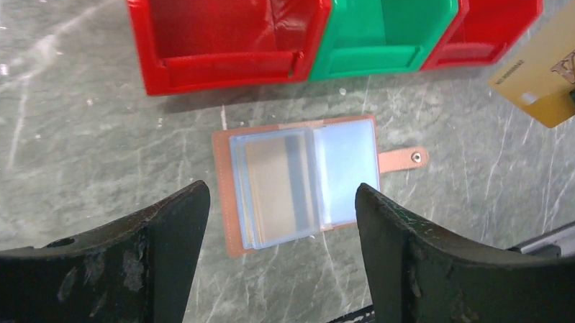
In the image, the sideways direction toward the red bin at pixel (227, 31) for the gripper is left.
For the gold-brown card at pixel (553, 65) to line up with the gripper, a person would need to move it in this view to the left.
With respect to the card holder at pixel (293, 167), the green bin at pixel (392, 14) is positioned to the right in the frame.
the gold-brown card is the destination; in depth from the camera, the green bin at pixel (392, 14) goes closer
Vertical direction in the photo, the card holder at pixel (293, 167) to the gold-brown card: up.
